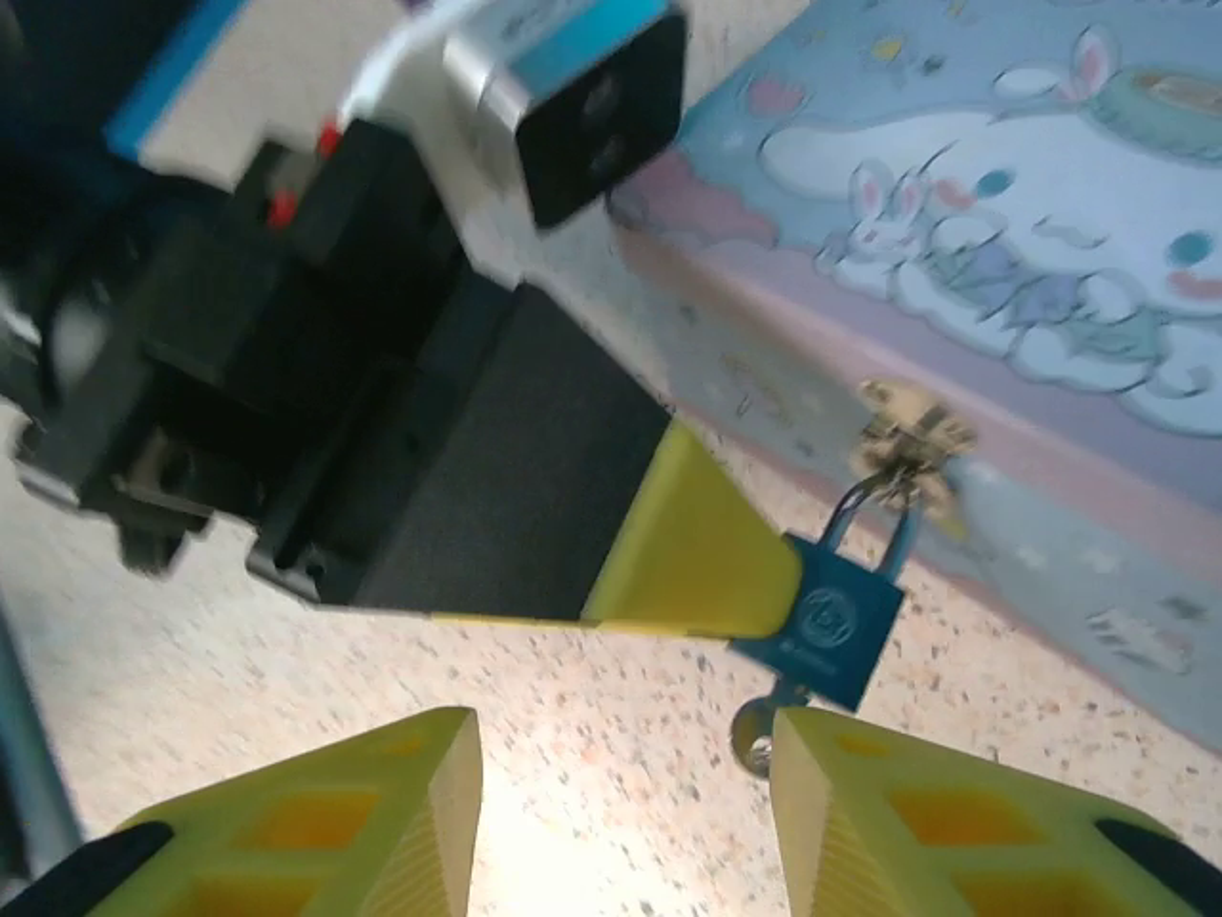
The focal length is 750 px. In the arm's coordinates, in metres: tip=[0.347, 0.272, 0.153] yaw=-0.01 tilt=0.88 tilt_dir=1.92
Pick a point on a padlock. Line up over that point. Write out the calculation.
Padlock: at (825, 654)
Spot straight below the gripper: (819, 738)
Error right in the image ≈ 0.020 m
Error up in the image ≈ 0.013 m
Image right, in the arm's axes = (cos(yaw), sin(yaw)) = (cos(-0.01), sin(-0.01)) = (1.000, -0.010)
Image up, in the arm's axes = (-sin(yaw), cos(yaw)) = (0.010, 1.000)
Move = error right × image right + error up × image up = 0.020 × (1.000, -0.010) + 0.013 × (0.010, 1.000) = (0.020, 0.013) m
Goal = tip + move = (0.347, 0.272) + (0.020, 0.013) = (0.367, 0.285) m
Distance to move = √(0.020² + 0.013²) = 0.024 m
Already lined up (within 0.02 m)? 0.024 ≥ 0.02, so no
